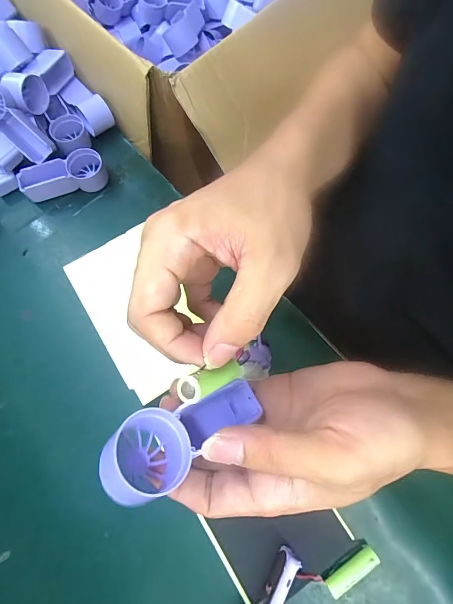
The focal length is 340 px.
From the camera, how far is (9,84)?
0.35m

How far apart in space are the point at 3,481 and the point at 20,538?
0.05 m

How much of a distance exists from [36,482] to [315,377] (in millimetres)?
280

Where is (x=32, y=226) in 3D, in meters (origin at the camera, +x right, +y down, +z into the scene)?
(-0.227, -0.089, 0.382)

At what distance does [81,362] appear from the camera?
0.35m

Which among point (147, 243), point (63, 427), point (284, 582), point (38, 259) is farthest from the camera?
point (38, 259)

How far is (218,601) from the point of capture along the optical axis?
313mm

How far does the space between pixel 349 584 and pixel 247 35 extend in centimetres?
51.6

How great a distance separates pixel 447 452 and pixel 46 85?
1.642 feet

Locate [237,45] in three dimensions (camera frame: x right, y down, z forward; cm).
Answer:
(1.1, -25.6, 31.7)

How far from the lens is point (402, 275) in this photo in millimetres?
316

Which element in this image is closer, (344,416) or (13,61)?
(344,416)

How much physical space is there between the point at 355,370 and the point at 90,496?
0.882ft

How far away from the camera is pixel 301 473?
169 millimetres

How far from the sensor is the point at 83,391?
0.34m

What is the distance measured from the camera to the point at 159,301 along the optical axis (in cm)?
16.2

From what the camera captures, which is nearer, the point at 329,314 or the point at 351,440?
the point at 351,440

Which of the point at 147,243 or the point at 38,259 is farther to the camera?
the point at 38,259

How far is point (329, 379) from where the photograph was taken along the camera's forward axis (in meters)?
0.22

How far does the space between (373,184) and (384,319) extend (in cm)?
13.1

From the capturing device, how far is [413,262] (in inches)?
12.02

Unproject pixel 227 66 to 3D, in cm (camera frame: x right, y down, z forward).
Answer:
(0.1, -23.5, 31.8)

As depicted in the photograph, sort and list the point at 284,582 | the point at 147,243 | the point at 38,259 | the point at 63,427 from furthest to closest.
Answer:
the point at 38,259 → the point at 63,427 → the point at 284,582 → the point at 147,243
